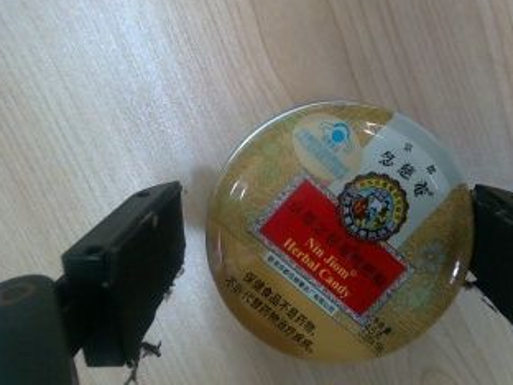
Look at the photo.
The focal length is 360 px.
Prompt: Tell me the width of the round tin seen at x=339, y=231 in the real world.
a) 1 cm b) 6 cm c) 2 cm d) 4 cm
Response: b

